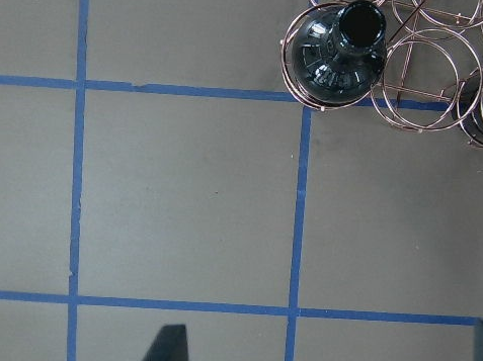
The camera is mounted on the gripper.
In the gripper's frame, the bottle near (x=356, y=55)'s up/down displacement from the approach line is 107 mm up.
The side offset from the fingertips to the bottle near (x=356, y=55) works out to 23 mm right.
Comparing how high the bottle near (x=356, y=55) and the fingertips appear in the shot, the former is higher.
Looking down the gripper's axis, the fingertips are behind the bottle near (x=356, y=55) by 112 mm.
